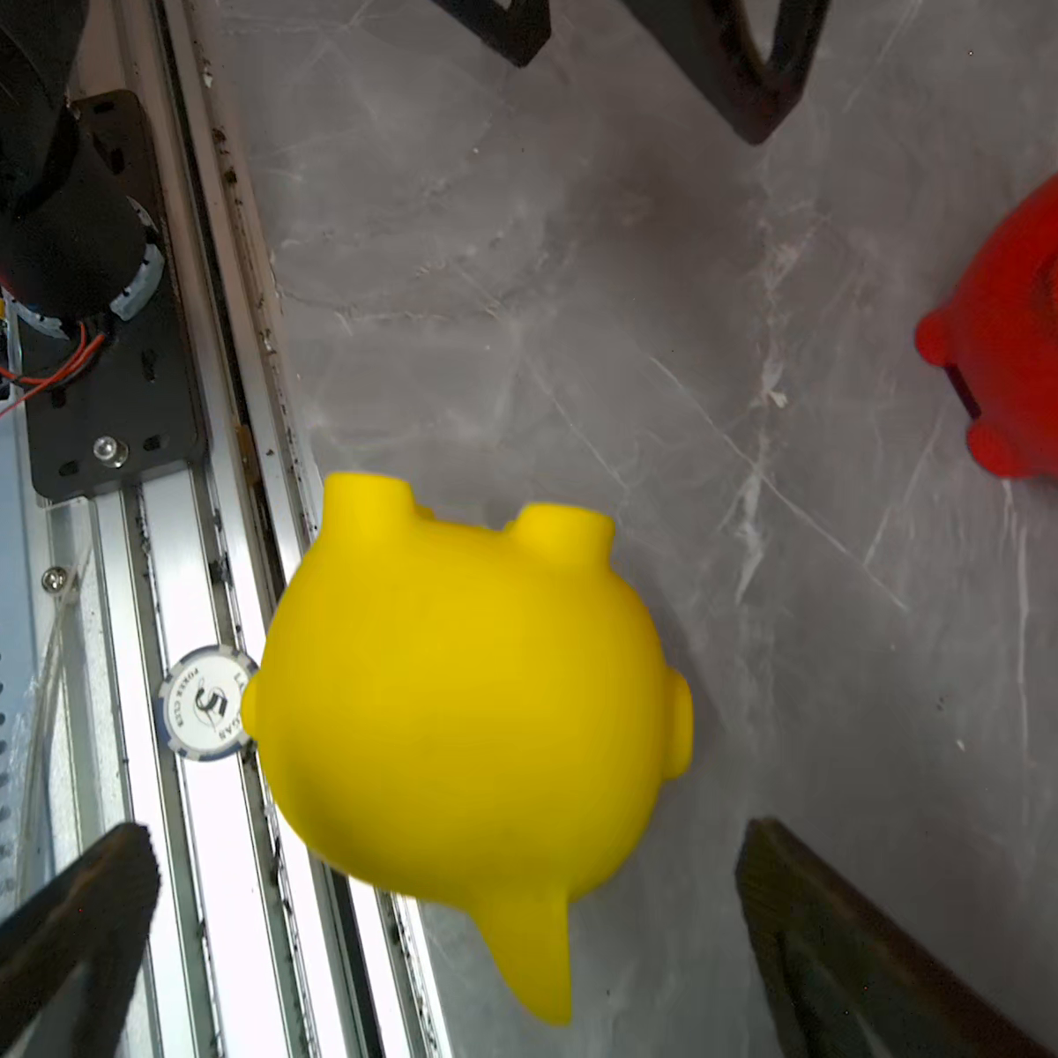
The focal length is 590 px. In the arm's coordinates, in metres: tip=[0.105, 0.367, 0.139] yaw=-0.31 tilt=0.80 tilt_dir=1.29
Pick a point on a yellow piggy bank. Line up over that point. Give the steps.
Yellow piggy bank: at (468, 711)
Where the gripper would land: (455, 827)
Error right in the picture: about 0.002 m
Error up in the picture: about 0.022 m
Picture right, in the arm's axes = (cos(yaw), sin(yaw)) = (cos(-0.31), sin(-0.31)) = (0.952, -0.305)
Picture up, in the arm's axes = (-sin(yaw), cos(yaw)) = (0.305, 0.952)
Move = error right * picture right + error up * picture up = 0.002 * (0.952, -0.305) + 0.022 * (0.305, 0.952) = (0.009, 0.020) m
Target = tip + move = (0.105, 0.367) + (0.009, 0.020) = (0.114, 0.387) m
Length of the move = sqrt(0.009^2 + 0.020^2) = 0.022 m
Already lined up (within 0.02 m)? 0.022 >= 0.02, so no
